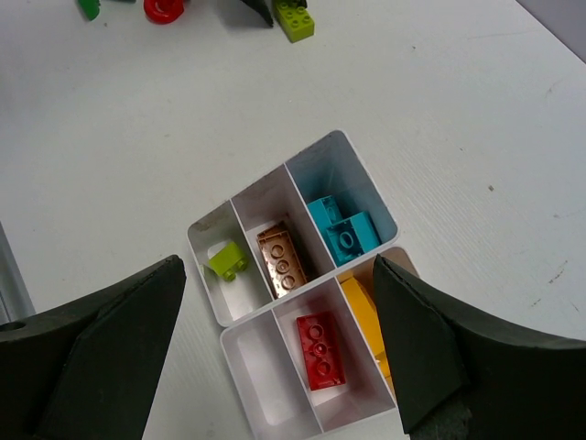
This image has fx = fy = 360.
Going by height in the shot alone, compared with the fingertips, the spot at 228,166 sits higher.
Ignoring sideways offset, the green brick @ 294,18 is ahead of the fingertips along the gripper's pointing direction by 16.2 in.
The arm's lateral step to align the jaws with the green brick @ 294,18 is 0.2 in to the right.
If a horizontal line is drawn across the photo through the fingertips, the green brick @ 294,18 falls above it.
